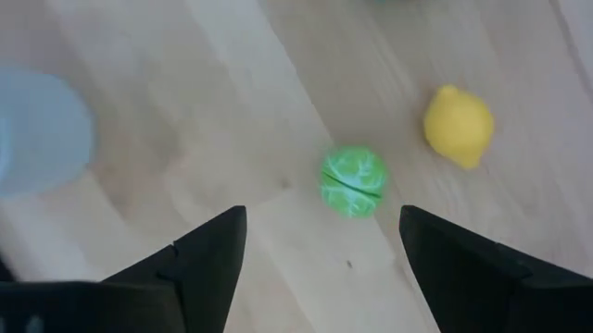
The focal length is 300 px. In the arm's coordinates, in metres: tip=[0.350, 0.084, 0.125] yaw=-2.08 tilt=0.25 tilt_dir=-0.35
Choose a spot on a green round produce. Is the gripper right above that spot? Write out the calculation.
Green round produce: at (353, 169)
Spot straight below the gripper: (320, 182)
Offset right in the picture: about 0.022 m
Offset up in the picture: about 0.010 m
Picture right, in the arm's axes = (cos(yaw), sin(yaw)) = (cos(-2.08), sin(-2.08)) = (-0.487, -0.873)
Picture up, in the arm's axes = (-sin(yaw), cos(yaw)) = (0.873, -0.487)
Move = offset right * picture right + offset up * picture up = 0.022 * (-0.487, -0.873) + 0.010 * (0.873, -0.487) = (-0.002, -0.024) m
New position = tip + move = (0.350, 0.084) + (-0.002, -0.024) = (0.348, 0.060) m
Length of the move = sqrt((-0.002)^2 + (-0.024)^2) = 0.024 m
Lined up (within 0.02 m)? 0.024 >= 0.02, so no
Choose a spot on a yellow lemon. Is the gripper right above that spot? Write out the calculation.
Yellow lemon: at (458, 118)
Spot straight below the gripper: (320, 182)
Offset right in the picture: about 0.091 m
Offset up in the picture: about 0.044 m
Picture right, in the arm's axes = (cos(yaw), sin(yaw)) = (cos(-2.08), sin(-2.08)) = (-0.487, -0.873)
Picture up, in the arm's axes = (-sin(yaw), cos(yaw)) = (0.873, -0.487)
Move = offset right * picture right + offset up * picture up = 0.091 * (-0.487, -0.873) + 0.044 * (0.873, -0.487) = (-0.006, -0.101) m
New position = tip + move = (0.350, 0.084) + (-0.006, -0.101) = (0.344, -0.017) m
Length of the move = sqrt((-0.006)^2 + (-0.101)^2) = 0.101 m
Lined up (within 0.02 m)? 0.101 >= 0.02, so no
